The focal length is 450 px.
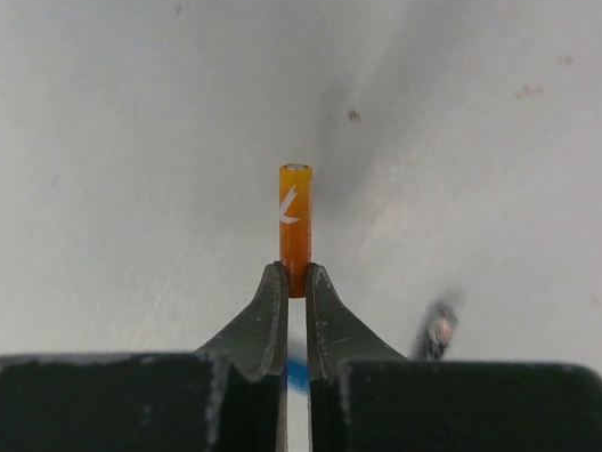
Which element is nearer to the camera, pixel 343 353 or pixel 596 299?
pixel 343 353

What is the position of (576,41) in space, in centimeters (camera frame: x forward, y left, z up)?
(14.1, -8.9, 5.9)

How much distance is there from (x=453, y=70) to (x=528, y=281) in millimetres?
86

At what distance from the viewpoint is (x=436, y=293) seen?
17.4cm

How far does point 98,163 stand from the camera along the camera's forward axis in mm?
161

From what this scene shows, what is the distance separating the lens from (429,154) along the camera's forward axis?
0.510 ft

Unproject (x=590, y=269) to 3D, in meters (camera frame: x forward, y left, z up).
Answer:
(0.169, -0.111, -0.017)

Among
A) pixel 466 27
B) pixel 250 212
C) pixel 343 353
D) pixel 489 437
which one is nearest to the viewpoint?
pixel 489 437

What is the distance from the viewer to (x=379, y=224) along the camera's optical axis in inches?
6.49

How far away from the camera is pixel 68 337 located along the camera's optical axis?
0.615 feet

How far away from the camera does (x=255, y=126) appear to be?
0.154 meters

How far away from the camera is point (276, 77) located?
0.148 meters

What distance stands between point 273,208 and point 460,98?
2.95 inches

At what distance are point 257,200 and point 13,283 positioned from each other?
0.350 ft

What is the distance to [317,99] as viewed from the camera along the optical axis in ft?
0.493

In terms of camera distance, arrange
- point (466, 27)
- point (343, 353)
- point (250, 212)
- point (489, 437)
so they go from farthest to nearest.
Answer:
point (250, 212) → point (466, 27) → point (343, 353) → point (489, 437)

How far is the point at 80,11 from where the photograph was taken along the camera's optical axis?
143 mm

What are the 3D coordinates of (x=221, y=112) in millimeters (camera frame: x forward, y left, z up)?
(153, 27, 39)

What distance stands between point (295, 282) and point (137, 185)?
0.252ft

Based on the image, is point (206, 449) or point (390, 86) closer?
point (206, 449)

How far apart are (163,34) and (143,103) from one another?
2.4cm

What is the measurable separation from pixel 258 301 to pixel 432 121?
88 mm

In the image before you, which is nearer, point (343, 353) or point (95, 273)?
point (343, 353)
